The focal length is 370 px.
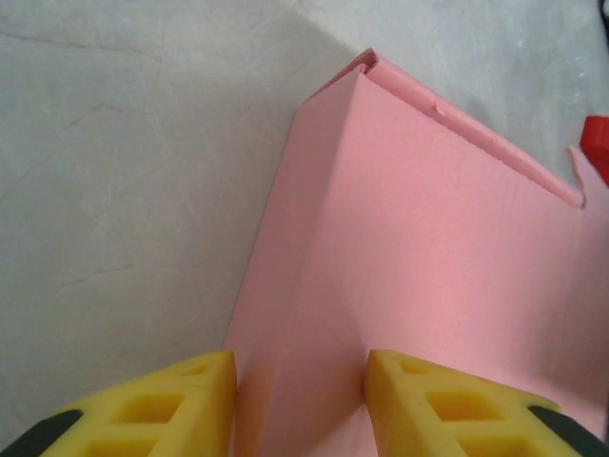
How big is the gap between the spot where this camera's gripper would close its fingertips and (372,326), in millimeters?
21

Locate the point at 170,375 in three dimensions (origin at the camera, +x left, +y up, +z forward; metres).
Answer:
(0.026, -0.030, 0.076)

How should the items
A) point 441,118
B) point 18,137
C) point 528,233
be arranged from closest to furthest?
point 18,137, point 441,118, point 528,233

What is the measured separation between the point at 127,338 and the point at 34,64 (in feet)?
0.229

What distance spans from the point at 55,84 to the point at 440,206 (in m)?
0.103

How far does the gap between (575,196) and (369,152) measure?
96mm

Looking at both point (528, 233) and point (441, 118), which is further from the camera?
point (528, 233)

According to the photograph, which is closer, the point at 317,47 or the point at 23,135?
the point at 23,135

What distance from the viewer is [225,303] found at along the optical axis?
11.5 cm

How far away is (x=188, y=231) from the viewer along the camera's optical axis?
0.354 feet

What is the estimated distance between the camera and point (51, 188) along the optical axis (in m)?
0.088

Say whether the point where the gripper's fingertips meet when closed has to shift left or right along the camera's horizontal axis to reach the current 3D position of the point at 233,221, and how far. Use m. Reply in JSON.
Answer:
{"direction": "left", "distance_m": 0.021}

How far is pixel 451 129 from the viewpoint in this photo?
0.108 meters

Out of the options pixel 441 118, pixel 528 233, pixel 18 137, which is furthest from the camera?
pixel 528 233

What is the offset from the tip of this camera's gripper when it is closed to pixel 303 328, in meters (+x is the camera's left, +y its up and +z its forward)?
(0.000, 0.013, -0.009)

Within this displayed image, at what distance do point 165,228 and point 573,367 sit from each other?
0.161m

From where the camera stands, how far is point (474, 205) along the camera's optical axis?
11.2 cm

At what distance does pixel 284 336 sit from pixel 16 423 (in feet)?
0.212

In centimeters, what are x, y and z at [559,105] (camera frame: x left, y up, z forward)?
(-19.3, 9.2, 27.4)

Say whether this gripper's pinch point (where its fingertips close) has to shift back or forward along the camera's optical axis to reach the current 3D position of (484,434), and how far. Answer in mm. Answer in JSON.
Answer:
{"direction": "back", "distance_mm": 36}

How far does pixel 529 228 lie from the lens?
0.414ft

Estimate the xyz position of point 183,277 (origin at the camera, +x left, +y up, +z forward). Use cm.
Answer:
(3.3, -1.4, 10.7)

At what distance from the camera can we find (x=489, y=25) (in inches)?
8.27

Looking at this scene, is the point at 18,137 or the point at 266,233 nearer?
the point at 18,137

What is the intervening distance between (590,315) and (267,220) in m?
0.139

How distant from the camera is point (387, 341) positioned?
96mm

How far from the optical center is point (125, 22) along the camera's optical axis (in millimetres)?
96
